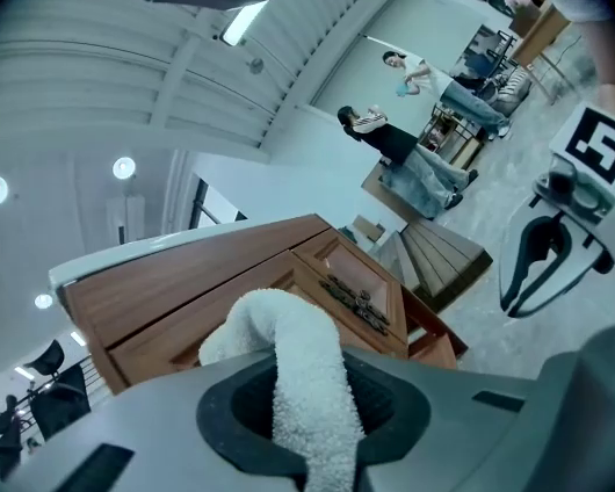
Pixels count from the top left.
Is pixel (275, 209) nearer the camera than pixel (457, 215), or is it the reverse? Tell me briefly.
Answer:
Between pixel (275, 209) and pixel (457, 215), the one closer to the camera is pixel (457, 215).
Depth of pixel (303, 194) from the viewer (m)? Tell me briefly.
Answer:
Pixel (303, 194) has a depth from the camera of 3.17 m.
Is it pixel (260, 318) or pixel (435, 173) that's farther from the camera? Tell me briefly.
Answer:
Between pixel (260, 318) and pixel (435, 173), the greater distance from the camera belongs to pixel (435, 173).
